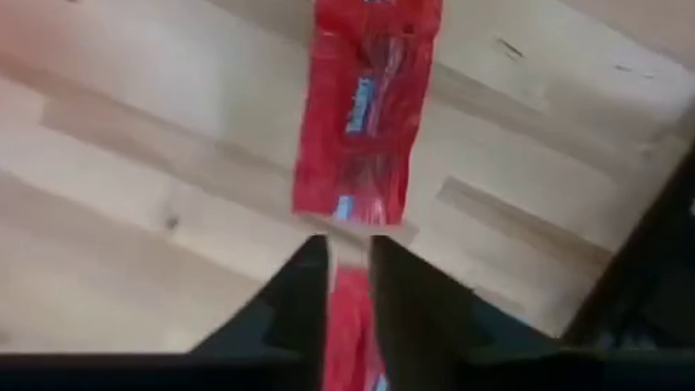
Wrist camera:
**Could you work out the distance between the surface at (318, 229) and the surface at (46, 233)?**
I get 13.5 centimeters.

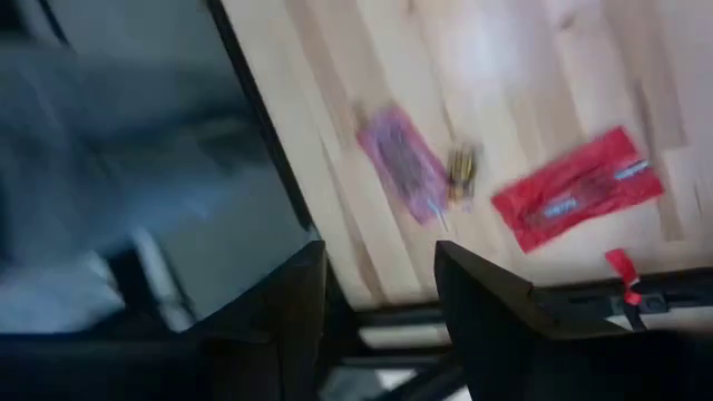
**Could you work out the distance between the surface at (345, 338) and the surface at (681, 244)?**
I get 31.9 centimeters.

